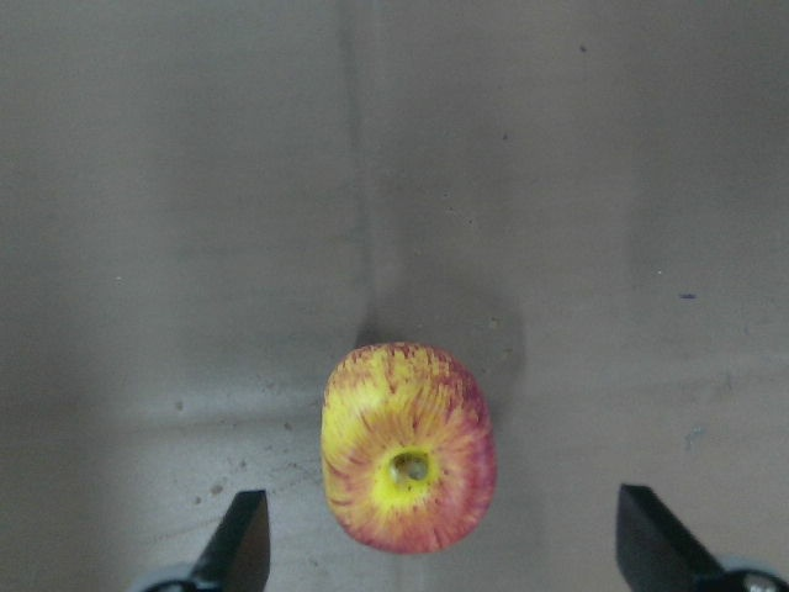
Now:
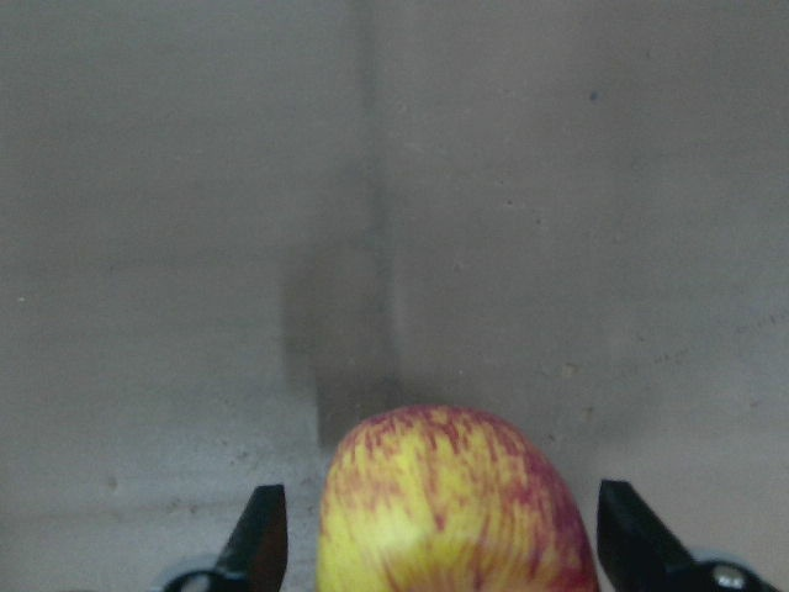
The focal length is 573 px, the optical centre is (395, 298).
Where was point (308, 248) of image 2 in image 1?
[315, 241]
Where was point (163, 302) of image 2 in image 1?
[216, 279]
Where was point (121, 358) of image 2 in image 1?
[187, 318]
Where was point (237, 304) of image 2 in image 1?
[266, 279]
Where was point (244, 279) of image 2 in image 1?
[271, 263]
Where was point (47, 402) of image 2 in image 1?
[135, 349]
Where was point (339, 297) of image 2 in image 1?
[336, 275]
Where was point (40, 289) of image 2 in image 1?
[131, 271]
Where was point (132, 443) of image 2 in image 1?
[194, 377]
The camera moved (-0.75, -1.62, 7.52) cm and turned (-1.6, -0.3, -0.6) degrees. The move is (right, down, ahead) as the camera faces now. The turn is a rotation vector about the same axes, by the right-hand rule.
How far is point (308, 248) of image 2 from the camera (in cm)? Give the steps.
Same point in image 1: (315, 241)
Lens distortion: small
Without the rotation = (315, 241) rotated by (1.6, 0.3, 0.6) degrees = (318, 224)
Parallax in y = 224 − 248 = -24 px
Pixels from centre = 224 − 298 = -74 px
Depth = (focal length × move down − pixels from centre × move ahead) ÷ parallax = (573 × (-1.62) − (-74) × 7.52) ÷ (-24) = (-928.26 − (-556.48)) ÷ (-24) = -371.78 ÷ (-24) = 15.5 cm
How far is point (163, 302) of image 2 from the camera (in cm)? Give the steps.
Same point in image 1: (216, 279)
Lens distortion: small
Without the rotation = (216, 279) rotated by (1.6, 0.3, 0.6) degrees = (219, 261)
Parallax in x = 219 − 163 = 56 px
Pixels from centre = 219 − 395 = -176 px
Depth = (focal length × move right − pixels from centre × move ahead) ÷ parallax = (573 × (-0.75) − (-176) × 7.52) ÷ 56 = (-429.75 − (-1323.52)) ÷ 56 = 893.77 ÷ 56 = 16.0 cm
